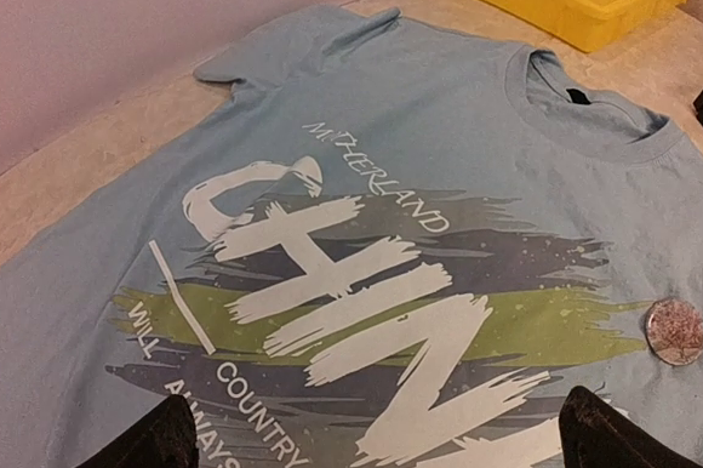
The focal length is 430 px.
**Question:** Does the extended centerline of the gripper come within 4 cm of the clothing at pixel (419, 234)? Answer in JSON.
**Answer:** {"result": false}

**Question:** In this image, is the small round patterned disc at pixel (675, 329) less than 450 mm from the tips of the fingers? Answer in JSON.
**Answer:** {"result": true}

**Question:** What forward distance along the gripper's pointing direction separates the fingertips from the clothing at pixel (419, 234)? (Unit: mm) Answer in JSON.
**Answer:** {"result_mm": 170}

